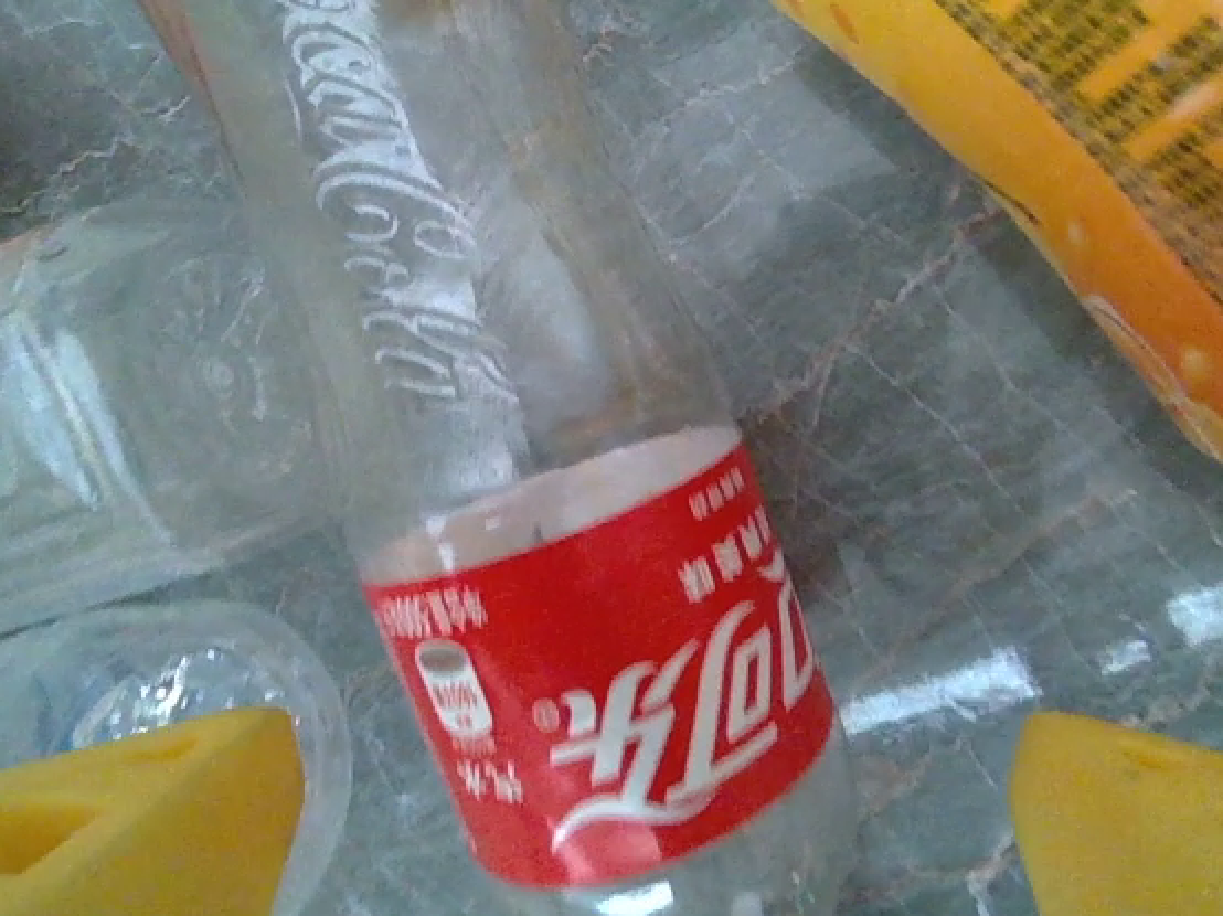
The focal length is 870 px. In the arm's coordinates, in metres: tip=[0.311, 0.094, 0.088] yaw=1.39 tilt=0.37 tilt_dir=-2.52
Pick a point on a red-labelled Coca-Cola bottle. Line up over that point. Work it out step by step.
Red-labelled Coca-Cola bottle: pixel (599, 720)
Where the gripper would land: (689, 682)
Error right in the picture ≈ -0.010 m
Error up in the picture ≈ -0.004 m
Picture right, in the arm's axes = (cos(yaw), sin(yaw)) = (cos(1.39), sin(1.39)) = (0.180, 0.984)
Picture up, in the arm's axes = (-sin(yaw), cos(yaw)) = (-0.984, 0.180)
Move = error right * picture right + error up * picture up = -0.010 * (0.180, 0.984) + (-0.004) * (-0.984, 0.180) = (0.002, -0.011) m
Target = tip + move = (0.311, 0.094) + (0.002, -0.011) = (0.313, 0.083) m
Length of the move = sqrt(0.002^2 + (-0.011)^2) = 0.011 m
Lined up before moving (within 0.02 m)? 0.011 < 0.02, so yes
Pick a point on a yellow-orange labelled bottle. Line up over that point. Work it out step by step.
Yellow-orange labelled bottle: pixel (1087, 148)
Where the gripper would land: (689, 682)
Error right in the picture ≈ 0.041 m
Error up in the picture ≈ 0.063 m
Picture right, in the arm's axes = (cos(yaw), sin(yaw)) = (cos(1.39), sin(1.39)) = (0.180, 0.984)
Picture up, in the arm's axes = (-sin(yaw), cos(yaw)) = (-0.984, 0.180)
Move = error right * picture right + error up * picture up = 0.041 * (0.180, 0.984) + 0.063 * (-0.984, 0.180) = (-0.055, 0.052) m
Target = tip + move = (0.311, 0.094) + (-0.055, 0.052) = (0.256, 0.146) m
Length of the move = sqrt((-0.055)^2 + 0.052^2) = 0.076 m
Lined up before moving (within 0.02 m)? 0.076 >= 0.02, so no
